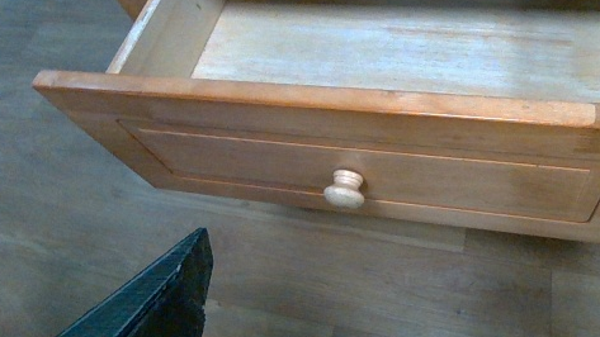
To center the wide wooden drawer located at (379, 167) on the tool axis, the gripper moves 0.1 centimeters left and 9.7 centimeters down.
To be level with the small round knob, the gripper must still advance 16.4 centimeters.
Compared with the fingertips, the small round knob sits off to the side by 2.2 centimeters left.
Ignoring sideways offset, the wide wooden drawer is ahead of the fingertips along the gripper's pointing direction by 16.8 centimeters.
